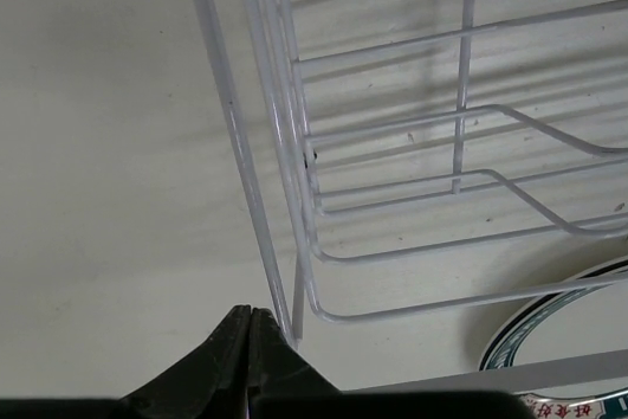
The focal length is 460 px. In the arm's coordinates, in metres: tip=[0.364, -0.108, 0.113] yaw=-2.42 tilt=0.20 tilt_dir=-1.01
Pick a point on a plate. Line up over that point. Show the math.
Plate: pixel (593, 320)
Where the gripper would land: (248, 168)
Gap right in the picture ≈ 0.214 m
Gap up in the picture ≈ -0.107 m
Picture right, in the arm's axes = (cos(yaw), sin(yaw)) = (cos(-2.42), sin(-2.42)) = (-0.751, -0.661)
Picture up, in the arm's axes = (-sin(yaw), cos(yaw)) = (0.661, -0.751)
Move = gap right × picture right + gap up × picture up = 0.214 × (-0.751, -0.661) + (-0.107) × (0.661, -0.751) = (-0.231, -0.061) m
New position = tip + move = (0.364, -0.108) + (-0.231, -0.061) = (0.133, -0.169) m
Distance to move = √((-0.231)² + (-0.061)²) = 0.239 m
Lined up already (within 0.02 m)? 0.239 ≥ 0.02, so no
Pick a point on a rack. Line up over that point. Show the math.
Rack: pixel (283, 69)
Where the gripper would land: (248, 168)
Gap right in the picture ≈ 0.015 m
Gap up in the picture ≈ 0.048 m
Picture right, in the arm's axes = (cos(yaw), sin(yaw)) = (cos(-2.42), sin(-2.42)) = (-0.751, -0.661)
Picture up, in the arm's axes = (-sin(yaw), cos(yaw)) = (0.661, -0.751)
Move = gap right × picture right + gap up × picture up = 0.015 × (-0.751, -0.661) + 0.048 × (0.661, -0.751) = (0.020, -0.046) m
New position = tip + move = (0.364, -0.108) + (0.020, -0.046) = (0.384, -0.154) m
Distance to move = √(0.020² + (-0.046)²) = 0.050 m
Lined up already (within 0.02 m)? 0.050 ≥ 0.02, so no
